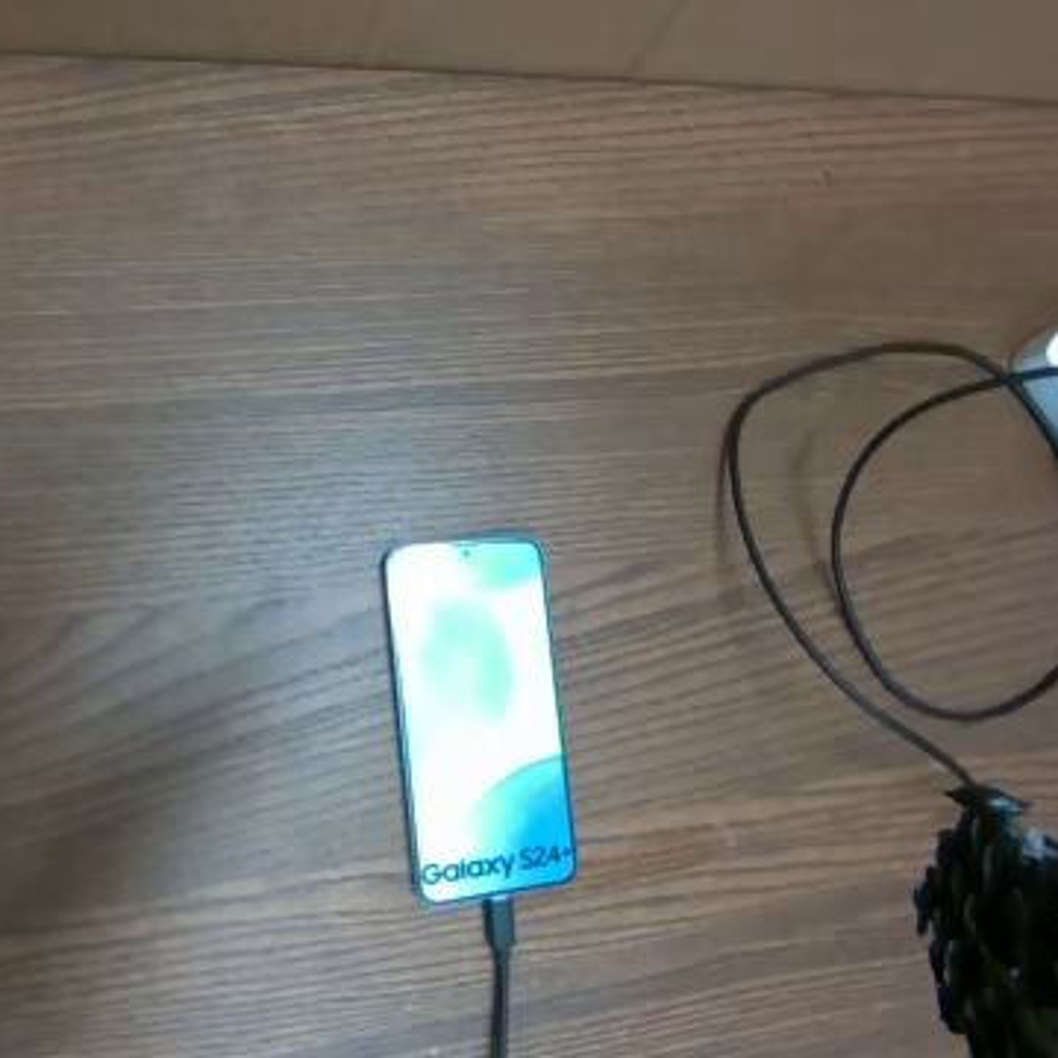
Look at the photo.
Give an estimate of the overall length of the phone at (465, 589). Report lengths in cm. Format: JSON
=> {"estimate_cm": 15.8}
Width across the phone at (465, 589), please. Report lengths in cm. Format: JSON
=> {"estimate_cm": 7.4}
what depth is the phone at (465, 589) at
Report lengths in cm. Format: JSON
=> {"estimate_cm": 43.6}
